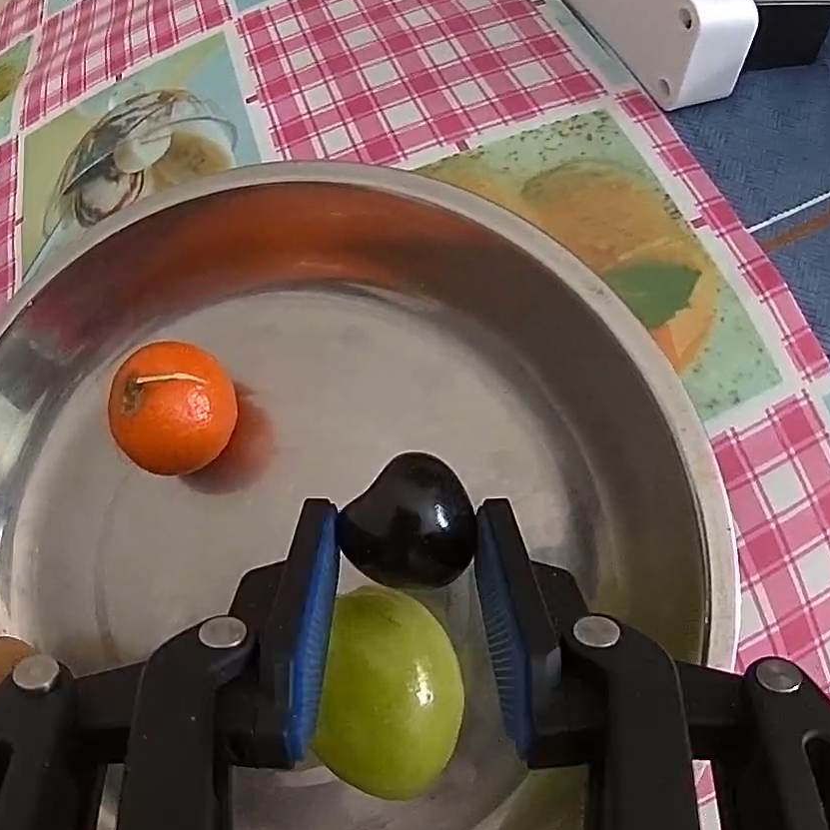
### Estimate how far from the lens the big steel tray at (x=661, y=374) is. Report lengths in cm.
12.7 centimetres.

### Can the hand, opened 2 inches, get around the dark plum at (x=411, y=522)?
Yes.

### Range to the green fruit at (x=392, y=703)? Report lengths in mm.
110 millimetres.

